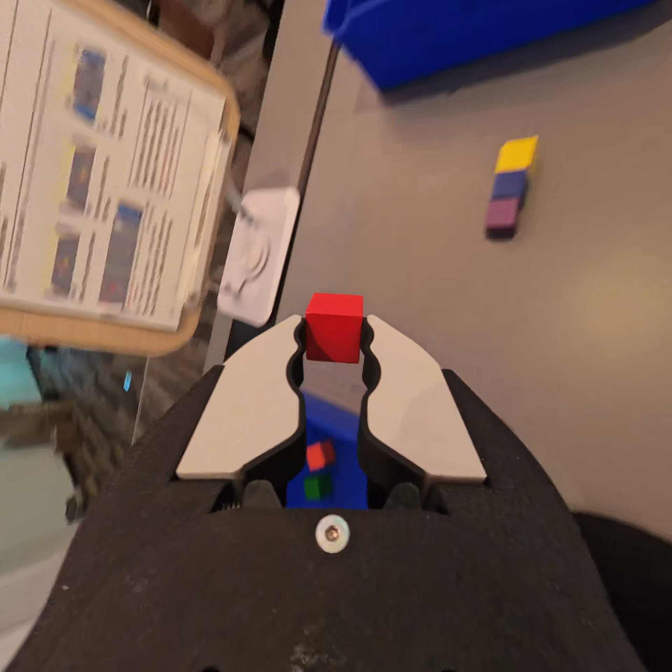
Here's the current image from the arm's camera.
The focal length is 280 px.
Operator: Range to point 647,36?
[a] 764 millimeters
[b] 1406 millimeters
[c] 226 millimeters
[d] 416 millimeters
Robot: c
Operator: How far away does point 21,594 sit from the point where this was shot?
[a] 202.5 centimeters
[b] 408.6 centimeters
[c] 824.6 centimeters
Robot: a
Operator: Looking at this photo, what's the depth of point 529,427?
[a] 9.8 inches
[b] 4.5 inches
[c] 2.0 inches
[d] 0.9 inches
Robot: a
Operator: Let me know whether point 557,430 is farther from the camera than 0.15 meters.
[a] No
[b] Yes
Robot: b
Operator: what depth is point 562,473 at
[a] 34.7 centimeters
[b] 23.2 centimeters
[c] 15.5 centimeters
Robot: b
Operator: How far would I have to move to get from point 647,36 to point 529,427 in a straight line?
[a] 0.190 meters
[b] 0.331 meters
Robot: b
